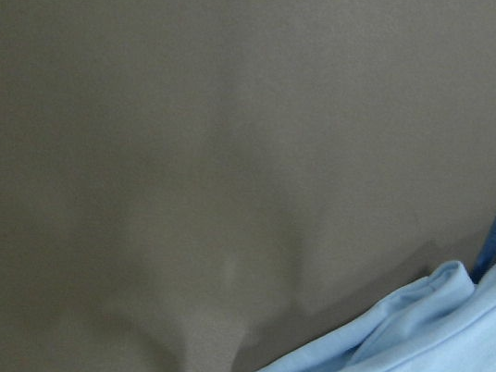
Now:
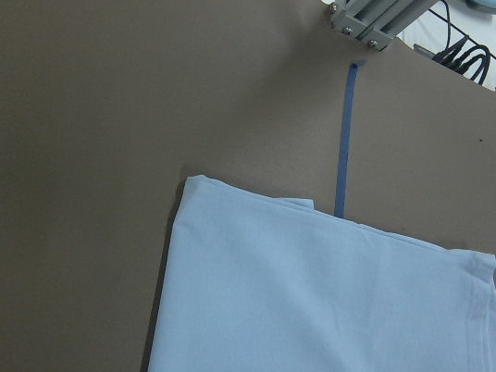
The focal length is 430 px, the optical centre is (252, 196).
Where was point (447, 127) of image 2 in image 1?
out of view
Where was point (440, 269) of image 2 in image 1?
out of view
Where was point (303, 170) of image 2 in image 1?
out of view
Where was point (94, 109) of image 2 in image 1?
out of view
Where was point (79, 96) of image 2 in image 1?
out of view
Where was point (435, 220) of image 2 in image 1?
out of view
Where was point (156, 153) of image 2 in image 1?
out of view
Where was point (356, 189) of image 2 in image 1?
out of view
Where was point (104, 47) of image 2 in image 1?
out of view
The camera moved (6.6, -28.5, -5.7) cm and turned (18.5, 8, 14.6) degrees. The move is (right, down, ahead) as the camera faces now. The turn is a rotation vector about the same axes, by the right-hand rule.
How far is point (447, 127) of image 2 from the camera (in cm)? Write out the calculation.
In image 1: out of view, so can't triangulate
Depth by eye ≈ 47.5 cm
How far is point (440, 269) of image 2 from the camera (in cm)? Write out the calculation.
In image 1: out of view, so can't triangulate
Depth by eye ≈ 41.6 cm
